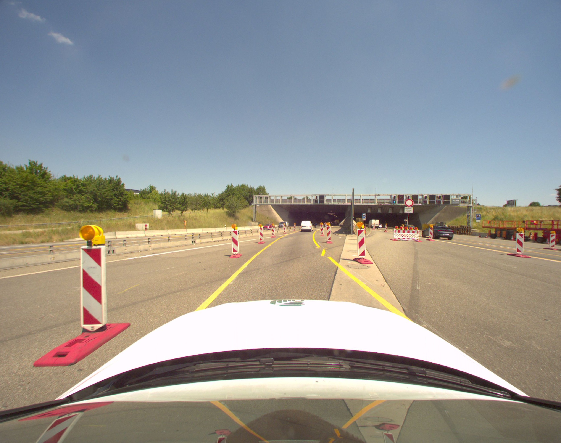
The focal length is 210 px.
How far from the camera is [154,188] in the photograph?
67.1 meters

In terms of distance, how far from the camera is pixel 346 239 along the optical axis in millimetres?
18666

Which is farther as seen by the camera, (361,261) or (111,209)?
(111,209)

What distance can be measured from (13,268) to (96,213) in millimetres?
42644

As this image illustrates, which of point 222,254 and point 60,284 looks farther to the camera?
point 222,254

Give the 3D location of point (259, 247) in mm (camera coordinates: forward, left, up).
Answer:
(13731, 1657, -1733)

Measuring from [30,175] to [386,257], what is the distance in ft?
160

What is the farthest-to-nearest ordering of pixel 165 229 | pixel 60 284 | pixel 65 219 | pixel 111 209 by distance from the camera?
pixel 111 209 → pixel 65 219 → pixel 165 229 → pixel 60 284

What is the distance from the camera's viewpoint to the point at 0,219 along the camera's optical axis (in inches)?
1099

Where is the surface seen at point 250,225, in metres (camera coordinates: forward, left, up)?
(56.33, 8.96, -1.30)

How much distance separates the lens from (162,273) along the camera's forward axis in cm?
648

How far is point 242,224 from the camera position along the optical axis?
56.0m

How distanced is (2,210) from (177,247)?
3539 cm

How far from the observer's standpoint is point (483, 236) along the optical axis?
120 ft

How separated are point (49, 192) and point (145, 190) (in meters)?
31.6

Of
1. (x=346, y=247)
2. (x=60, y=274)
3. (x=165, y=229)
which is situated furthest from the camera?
(x=165, y=229)

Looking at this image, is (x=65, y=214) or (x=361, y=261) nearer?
(x=361, y=261)

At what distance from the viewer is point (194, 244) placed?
16.5 meters

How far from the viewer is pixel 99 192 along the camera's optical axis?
136 ft

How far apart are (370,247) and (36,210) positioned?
48554 mm

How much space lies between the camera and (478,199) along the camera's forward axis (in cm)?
4781

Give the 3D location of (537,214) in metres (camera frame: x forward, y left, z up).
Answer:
(38.52, -46.43, 1.08)

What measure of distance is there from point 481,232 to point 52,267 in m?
61.3
